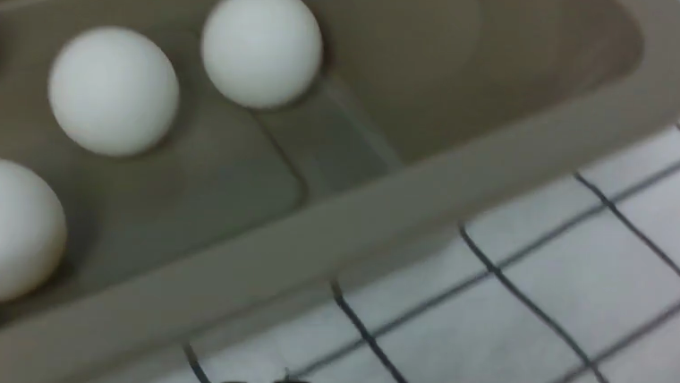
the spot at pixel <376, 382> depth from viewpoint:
23 centimetres
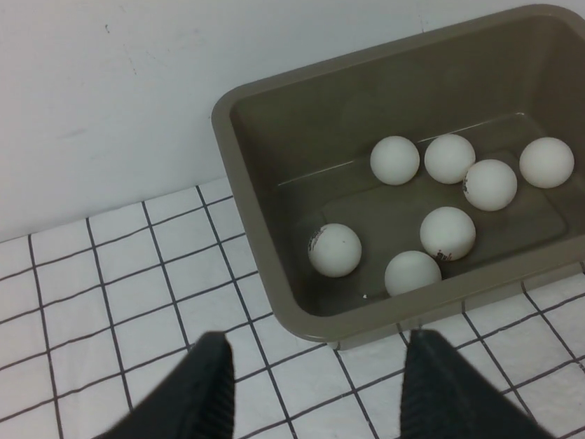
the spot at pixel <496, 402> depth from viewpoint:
9 centimetres
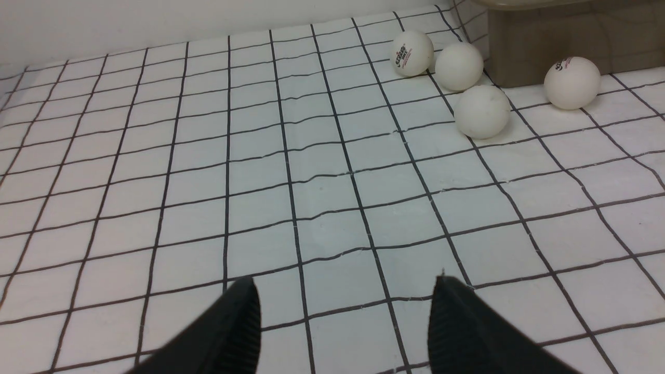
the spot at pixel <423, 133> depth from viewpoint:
38 centimetres
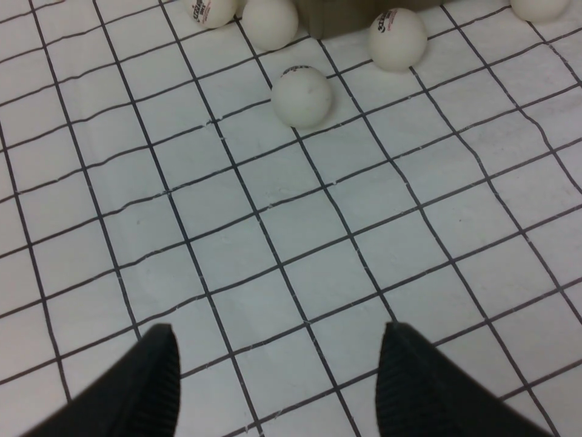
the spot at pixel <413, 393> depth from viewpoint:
9 centimetres
